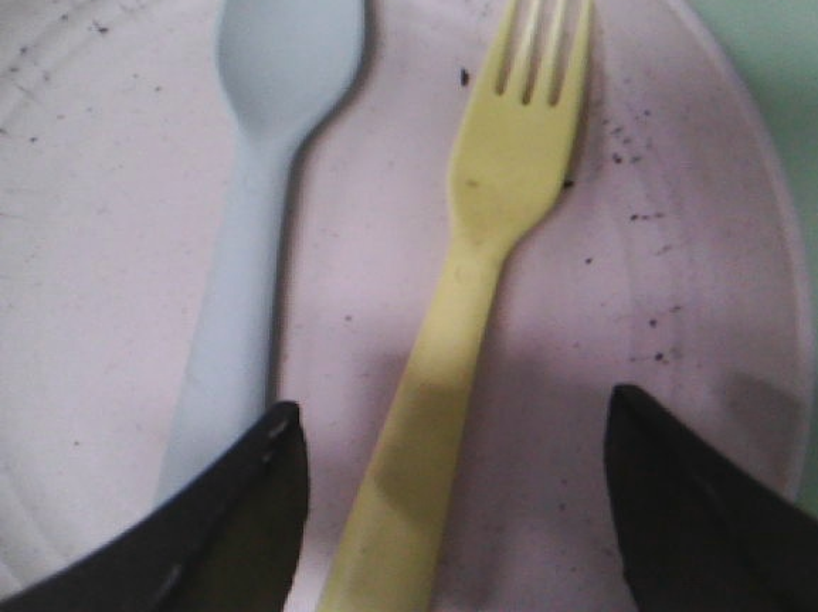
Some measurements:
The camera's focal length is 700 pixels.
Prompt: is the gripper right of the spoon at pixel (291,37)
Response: yes

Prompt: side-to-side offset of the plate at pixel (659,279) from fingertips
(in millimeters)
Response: 42 mm to the right

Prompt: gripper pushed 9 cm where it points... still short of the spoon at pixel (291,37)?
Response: no

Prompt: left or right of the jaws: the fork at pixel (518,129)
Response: right

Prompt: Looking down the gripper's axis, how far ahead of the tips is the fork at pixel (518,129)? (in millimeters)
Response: approx. 51 mm

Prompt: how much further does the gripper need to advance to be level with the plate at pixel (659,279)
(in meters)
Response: approx. 0.042 m

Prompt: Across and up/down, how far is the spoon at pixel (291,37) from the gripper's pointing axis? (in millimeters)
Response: 39 mm to the left, 62 mm up

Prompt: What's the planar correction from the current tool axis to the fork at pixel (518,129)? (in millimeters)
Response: 11 mm to the right, 44 mm up

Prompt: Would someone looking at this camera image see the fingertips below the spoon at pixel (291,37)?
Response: yes

